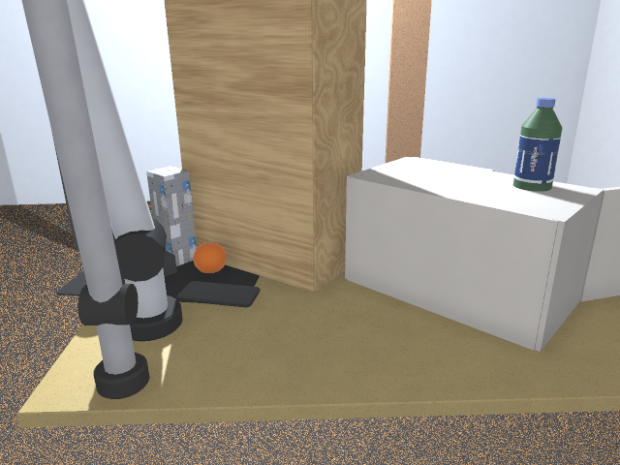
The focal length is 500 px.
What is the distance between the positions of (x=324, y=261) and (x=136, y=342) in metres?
0.391

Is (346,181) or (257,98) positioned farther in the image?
(346,181)

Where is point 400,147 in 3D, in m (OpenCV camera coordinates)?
(0.440, -0.412, 2.404)

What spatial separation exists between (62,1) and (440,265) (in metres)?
0.697

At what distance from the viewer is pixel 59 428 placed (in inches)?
68.04

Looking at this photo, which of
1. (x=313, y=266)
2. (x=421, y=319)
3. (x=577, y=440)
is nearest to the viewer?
(x=421, y=319)

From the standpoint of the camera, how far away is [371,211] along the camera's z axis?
0.974 metres

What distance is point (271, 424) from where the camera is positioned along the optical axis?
1.735 meters

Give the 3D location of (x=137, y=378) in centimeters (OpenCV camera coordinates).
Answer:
(-25.3, 21.4, 72.5)

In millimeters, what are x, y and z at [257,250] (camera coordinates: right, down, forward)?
(-114, 39, 1071)

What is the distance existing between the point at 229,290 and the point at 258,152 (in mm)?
285

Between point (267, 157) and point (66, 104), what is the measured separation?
451mm

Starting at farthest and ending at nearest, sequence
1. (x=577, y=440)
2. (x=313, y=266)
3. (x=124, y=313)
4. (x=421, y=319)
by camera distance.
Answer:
1. (x=577, y=440)
2. (x=313, y=266)
3. (x=421, y=319)
4. (x=124, y=313)

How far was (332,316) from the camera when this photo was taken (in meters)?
0.933

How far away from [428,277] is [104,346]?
0.566m

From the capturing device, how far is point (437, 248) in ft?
2.940

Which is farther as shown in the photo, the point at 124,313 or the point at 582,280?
the point at 582,280

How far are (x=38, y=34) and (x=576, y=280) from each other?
91.6 centimetres

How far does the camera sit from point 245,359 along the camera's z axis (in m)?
0.809

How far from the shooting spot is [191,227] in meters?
1.140

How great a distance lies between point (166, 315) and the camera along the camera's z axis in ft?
2.872

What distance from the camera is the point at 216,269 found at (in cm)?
108.3

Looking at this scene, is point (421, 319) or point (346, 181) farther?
point (346, 181)
